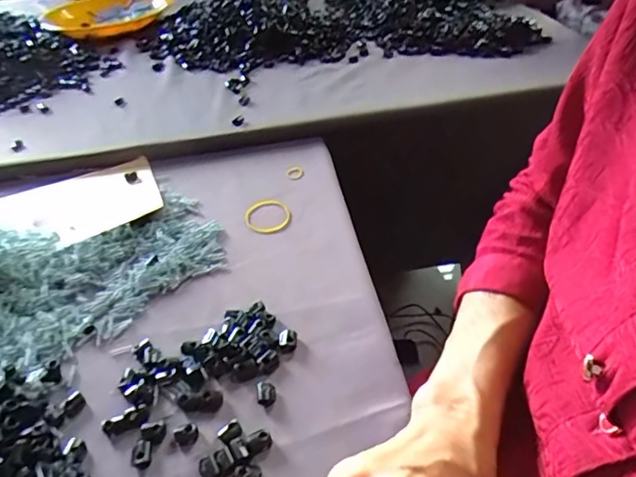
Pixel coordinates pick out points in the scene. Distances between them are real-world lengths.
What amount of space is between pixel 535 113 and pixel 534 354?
663mm

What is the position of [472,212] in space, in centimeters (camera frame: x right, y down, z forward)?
(26.8, -4.6, 88.1)

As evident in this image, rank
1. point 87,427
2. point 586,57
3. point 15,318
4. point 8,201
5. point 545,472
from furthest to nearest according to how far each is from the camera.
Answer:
1. point 8,201
2. point 15,318
3. point 87,427
4. point 586,57
5. point 545,472

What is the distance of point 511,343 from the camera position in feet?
0.992

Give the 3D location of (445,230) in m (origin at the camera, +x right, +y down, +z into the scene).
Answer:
(0.219, -0.014, 0.874)

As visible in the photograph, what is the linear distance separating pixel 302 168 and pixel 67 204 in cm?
28.2

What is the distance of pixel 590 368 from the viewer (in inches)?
8.05

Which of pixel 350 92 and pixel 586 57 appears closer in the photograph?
pixel 586 57

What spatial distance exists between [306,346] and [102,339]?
16.3cm

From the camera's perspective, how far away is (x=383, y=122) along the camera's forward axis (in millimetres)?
699

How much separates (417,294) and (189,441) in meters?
0.804

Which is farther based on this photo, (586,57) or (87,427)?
(87,427)

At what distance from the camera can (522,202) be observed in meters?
0.365

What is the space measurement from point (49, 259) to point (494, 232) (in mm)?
388

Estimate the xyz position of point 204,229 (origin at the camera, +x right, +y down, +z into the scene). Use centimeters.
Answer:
(-11.0, -0.9, 49.6)

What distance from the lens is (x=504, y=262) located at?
0.343 metres

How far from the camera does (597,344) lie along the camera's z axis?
212 mm

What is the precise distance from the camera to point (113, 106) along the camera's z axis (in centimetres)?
73.8

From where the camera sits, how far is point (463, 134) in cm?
80.6

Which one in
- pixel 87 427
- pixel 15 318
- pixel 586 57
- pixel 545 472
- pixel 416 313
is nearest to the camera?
pixel 545 472

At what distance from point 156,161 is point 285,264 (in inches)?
9.71

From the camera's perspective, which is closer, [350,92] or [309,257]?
[309,257]

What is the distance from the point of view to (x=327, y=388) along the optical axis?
35.5 centimetres
